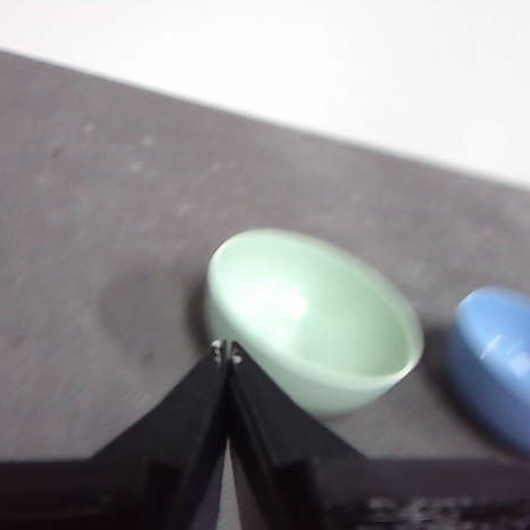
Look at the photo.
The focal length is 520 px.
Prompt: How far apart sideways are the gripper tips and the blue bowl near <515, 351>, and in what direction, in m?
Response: 0.235 m to the right

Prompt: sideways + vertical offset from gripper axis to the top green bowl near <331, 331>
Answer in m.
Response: 0.075 m to the right / 0.111 m down

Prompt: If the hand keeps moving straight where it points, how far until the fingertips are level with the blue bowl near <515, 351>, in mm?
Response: 257 mm

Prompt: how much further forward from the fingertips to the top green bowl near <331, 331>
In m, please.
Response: 0.217 m

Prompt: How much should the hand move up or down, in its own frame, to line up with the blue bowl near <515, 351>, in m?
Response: 0.152 m down

